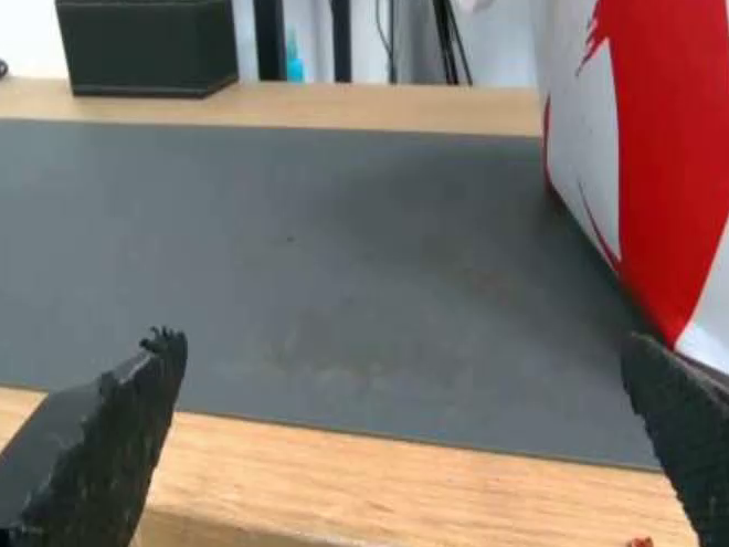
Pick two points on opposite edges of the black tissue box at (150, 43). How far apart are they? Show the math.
Actual size ≈ 22.8 cm
Opposite edges: (64, 46), (234, 42)
Apparent size = √((234 − 64)² + (46 − 42)²) = 170 px
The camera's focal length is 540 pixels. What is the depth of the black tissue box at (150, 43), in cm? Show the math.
Depth = focal length × actual size ÷ apparent size = 540 × 22.8 ÷ 170 = 72.4 cm
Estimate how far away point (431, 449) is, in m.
0.244
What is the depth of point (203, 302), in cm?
33.8
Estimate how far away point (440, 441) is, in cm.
24.7
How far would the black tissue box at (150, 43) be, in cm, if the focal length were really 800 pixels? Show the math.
Depth = focal length × actual size ÷ apparent size = 800 × 22.8 ÷ 170 = 107.3 cm
